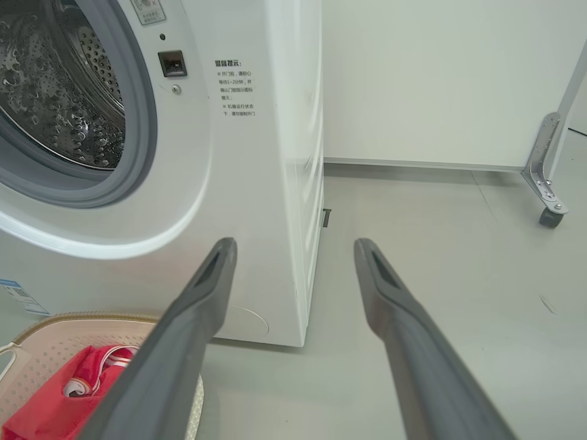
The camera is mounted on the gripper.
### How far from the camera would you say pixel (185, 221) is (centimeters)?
34.3 cm

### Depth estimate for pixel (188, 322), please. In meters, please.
0.069 m

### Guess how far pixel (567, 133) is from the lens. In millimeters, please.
1129 mm

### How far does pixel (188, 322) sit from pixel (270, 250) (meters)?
0.281 m

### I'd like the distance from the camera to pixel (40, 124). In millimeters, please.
454 mm

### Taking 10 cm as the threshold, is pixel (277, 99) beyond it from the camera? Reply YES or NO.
YES

